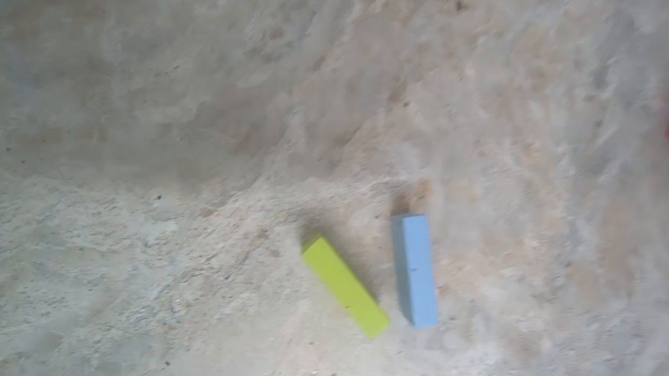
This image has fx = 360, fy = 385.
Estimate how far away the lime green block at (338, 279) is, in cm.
19.3
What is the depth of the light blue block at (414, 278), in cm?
19.4
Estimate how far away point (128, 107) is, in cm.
20.2
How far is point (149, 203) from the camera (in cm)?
20.6
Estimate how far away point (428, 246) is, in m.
0.20
